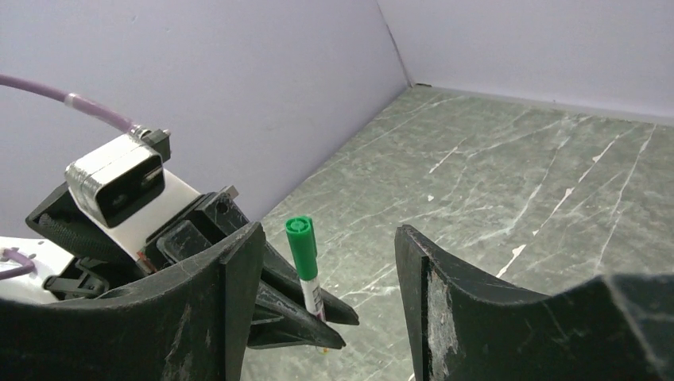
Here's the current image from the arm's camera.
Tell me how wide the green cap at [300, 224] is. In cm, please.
about 1.2 centimetres

